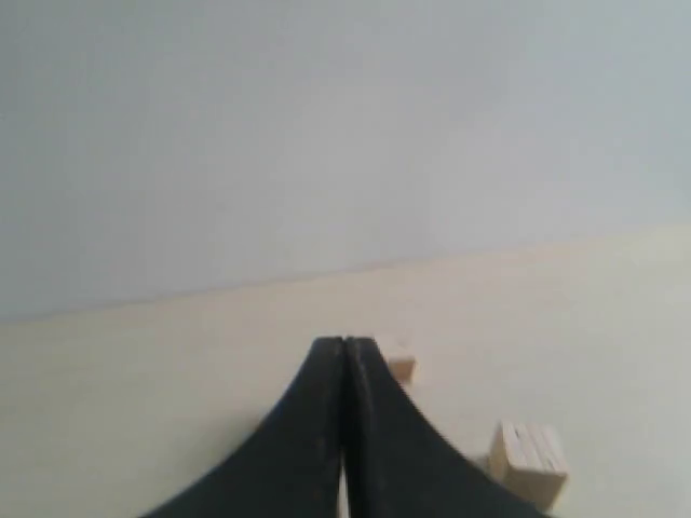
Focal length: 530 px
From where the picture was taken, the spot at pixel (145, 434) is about 48.7 cm away.
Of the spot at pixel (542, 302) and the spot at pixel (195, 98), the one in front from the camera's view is the spot at pixel (195, 98).
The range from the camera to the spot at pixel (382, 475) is 6.7 cm.
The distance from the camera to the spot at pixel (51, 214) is 55.7 cm.
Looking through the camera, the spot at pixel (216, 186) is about 60.2 cm away.
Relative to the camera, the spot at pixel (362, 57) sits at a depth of 57.4 cm.
